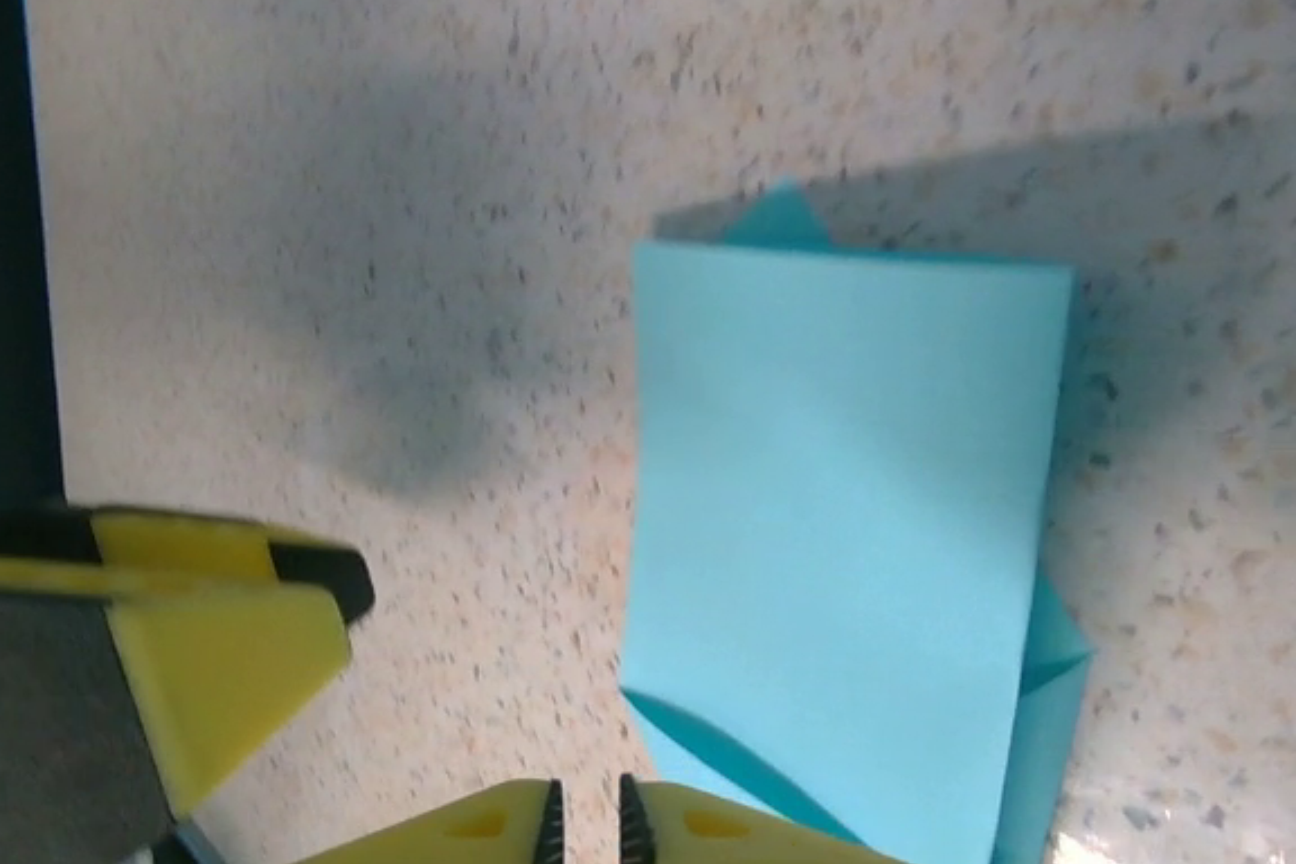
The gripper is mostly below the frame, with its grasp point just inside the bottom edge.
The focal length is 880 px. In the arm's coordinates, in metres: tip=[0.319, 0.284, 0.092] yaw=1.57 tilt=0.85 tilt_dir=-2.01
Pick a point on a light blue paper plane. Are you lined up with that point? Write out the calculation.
Light blue paper plane: at (853, 660)
Going straight down, the gripper lands at: (933, 652)
Error right in the image ~ -0.015 m
Error up in the image ~ -0.005 m
Image right, in the arm's axes = (cos(yaw), sin(yaw)) = (cos(1.57), sin(1.57)) = (0.001, 1.000)
Image up, in the arm's axes = (-sin(yaw), cos(yaw)) = (-1.000, 0.001)
Move = error right * image right + error up * image up = -0.015 * (0.001, 1.000) + (-0.005) * (-1.000, 0.001) = (0.005, -0.015) m
Target = tip + move = (0.319, 0.284) + (0.005, -0.015) = (0.324, 0.269) m
Distance to move = sqrt(0.005**2 + (-0.015)**2) = 0.016 m
Lined up (within 0.02 m)? 0.016 < 0.02, so yes
